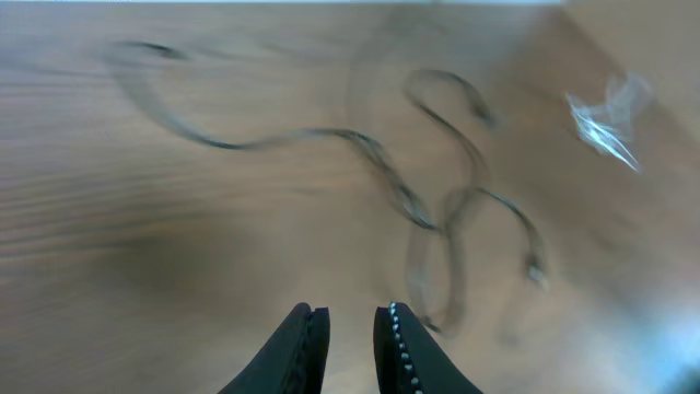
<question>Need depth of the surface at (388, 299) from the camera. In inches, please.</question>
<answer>It's roughly 14.1 inches from the lens.</answer>
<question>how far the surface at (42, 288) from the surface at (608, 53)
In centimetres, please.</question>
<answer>Around 109.7 centimetres, point to point.</answer>
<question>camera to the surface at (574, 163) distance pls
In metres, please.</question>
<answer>The camera is 0.573 metres from the surface at (574, 163).</answer>
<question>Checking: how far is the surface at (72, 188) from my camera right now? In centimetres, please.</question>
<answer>Estimated at 32.3 centimetres.</answer>
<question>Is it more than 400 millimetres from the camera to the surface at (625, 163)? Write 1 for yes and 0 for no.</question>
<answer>1</answer>
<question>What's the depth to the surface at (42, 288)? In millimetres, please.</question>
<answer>It's 277 millimetres away.</answer>
